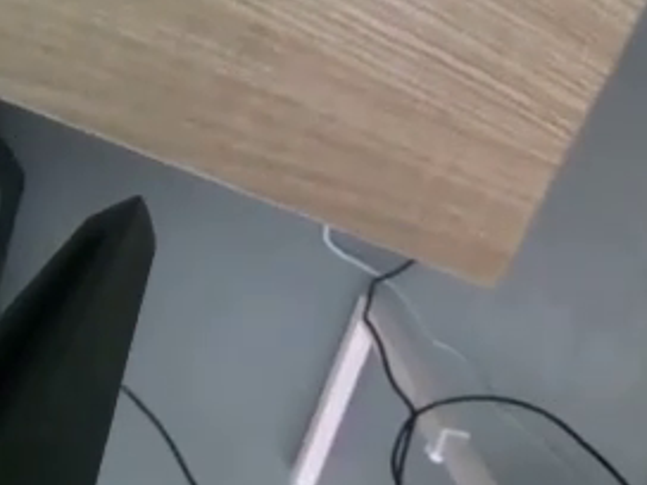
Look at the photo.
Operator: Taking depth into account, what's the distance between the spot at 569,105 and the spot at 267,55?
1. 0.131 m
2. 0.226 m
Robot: 1.
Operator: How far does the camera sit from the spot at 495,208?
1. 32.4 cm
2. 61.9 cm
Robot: 1.
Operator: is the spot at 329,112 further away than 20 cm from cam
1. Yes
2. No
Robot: 1.
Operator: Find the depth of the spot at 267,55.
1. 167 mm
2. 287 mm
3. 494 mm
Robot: 2.
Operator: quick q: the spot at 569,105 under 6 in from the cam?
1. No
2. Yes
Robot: 1.
